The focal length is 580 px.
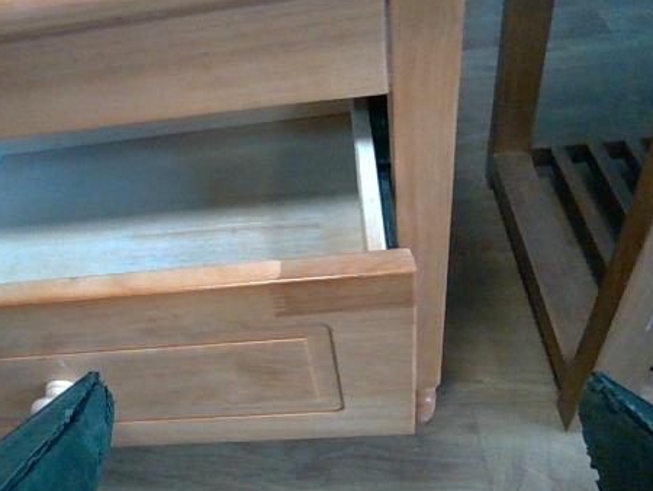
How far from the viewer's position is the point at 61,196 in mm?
477

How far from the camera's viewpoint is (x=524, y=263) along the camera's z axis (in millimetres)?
704

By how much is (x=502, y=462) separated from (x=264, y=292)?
438 millimetres

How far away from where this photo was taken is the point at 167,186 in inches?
18.42

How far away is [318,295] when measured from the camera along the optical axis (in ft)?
0.812

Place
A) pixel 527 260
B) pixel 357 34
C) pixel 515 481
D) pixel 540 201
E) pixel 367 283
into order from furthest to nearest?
pixel 540 201
pixel 527 260
pixel 515 481
pixel 357 34
pixel 367 283

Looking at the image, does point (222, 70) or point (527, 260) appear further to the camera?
point (527, 260)

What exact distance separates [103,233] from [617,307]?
398 mm

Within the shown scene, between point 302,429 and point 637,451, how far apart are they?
26.2cm

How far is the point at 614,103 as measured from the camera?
970 millimetres

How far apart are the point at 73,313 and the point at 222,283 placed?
0.073 meters

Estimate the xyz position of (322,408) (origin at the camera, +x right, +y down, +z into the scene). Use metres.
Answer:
(-0.002, 0.090, 0.317)

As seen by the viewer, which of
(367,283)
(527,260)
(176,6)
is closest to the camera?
(367,283)

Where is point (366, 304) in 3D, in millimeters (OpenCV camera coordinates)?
(17, 26, 253)

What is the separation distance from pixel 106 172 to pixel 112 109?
186 mm

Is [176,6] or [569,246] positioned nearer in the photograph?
[176,6]

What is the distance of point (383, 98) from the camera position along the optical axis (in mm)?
411

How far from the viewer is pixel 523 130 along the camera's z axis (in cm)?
79.4

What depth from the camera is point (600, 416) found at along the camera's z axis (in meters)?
0.097

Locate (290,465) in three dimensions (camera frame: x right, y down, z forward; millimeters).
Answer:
(-38, 232, 601)

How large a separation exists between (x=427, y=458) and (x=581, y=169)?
1.506 ft

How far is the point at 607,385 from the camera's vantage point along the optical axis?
3.78 inches
